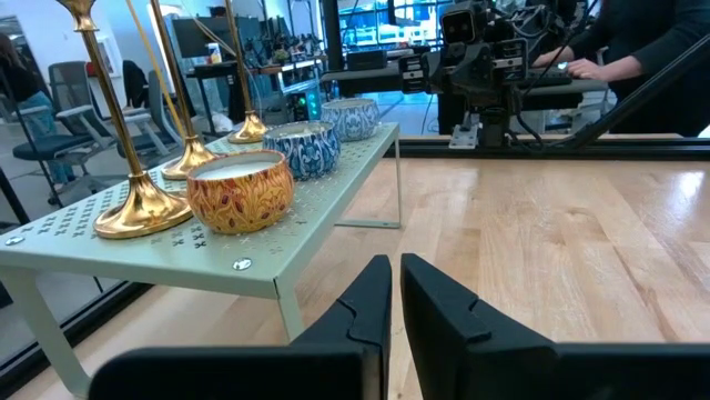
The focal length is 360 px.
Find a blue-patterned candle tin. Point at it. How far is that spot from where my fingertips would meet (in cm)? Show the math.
Where the fingertips would meet: at (391, 266), depth: about 11.0 cm
Blue-patterned candle tin: at (351, 115), depth: about 35.6 cm
Forward = object depth - fingertip depth = 35.6 - 11.0 = 24.6 cm
Right of the fingertips: about -1.7 cm
Down from the fingertips: about -10.7 cm
Distance = sqrt(forward^2 + right^2 + down^2) = sqrt(24.6^2 + (-1.7)^2 + (-10.7)^2) = 26.9 cm
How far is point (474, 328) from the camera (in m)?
0.063
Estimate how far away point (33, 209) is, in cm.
287.4
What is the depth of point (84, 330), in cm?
33.8
